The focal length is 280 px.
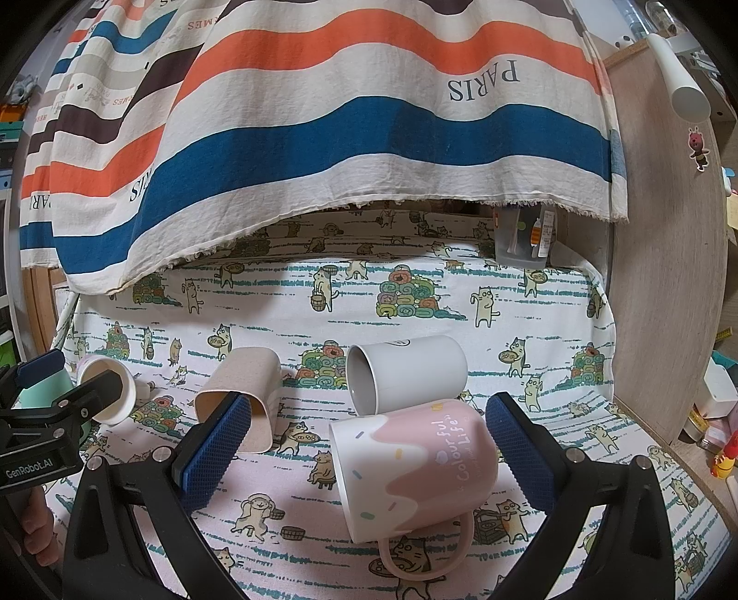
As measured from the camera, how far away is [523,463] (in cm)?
7.3

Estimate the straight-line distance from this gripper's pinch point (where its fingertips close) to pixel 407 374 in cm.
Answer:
12.7

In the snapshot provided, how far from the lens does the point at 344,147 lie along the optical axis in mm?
239

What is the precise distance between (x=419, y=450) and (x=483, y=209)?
444 millimetres

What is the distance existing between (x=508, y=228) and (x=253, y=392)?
1.074 feet

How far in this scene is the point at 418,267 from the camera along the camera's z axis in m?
0.319

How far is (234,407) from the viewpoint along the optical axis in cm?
9.5

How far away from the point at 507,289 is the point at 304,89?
1.106ft

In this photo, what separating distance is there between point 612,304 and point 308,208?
0.419 metres

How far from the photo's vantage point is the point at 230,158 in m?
0.215

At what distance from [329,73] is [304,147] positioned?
9.4 centimetres

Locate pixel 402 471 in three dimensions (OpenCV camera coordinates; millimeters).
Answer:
(16, 78, 123)

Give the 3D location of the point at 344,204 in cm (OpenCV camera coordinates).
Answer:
(-2.4, -10.2, 25.7)

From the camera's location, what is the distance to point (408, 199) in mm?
266

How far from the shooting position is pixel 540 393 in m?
0.317

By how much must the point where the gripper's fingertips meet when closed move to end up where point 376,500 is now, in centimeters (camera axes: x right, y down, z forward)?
(0.2, 5.3, -1.5)

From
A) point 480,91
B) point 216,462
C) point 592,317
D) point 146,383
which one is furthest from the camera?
point 592,317

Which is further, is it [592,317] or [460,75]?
[592,317]

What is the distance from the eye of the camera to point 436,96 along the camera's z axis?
0.885 ft

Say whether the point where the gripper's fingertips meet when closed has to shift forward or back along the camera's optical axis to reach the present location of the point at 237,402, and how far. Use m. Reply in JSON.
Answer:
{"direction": "back", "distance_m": 0.030}

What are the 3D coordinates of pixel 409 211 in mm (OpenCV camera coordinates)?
(67, -166, 447)

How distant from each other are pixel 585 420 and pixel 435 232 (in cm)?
36.4

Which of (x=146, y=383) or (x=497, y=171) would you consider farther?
(x=146, y=383)

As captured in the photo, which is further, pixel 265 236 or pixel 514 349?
pixel 265 236

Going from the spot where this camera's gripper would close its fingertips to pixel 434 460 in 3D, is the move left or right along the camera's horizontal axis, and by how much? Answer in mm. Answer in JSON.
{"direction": "right", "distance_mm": 32}

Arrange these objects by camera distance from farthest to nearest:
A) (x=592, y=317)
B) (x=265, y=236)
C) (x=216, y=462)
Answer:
1. (x=265, y=236)
2. (x=592, y=317)
3. (x=216, y=462)

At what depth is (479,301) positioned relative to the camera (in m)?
0.324
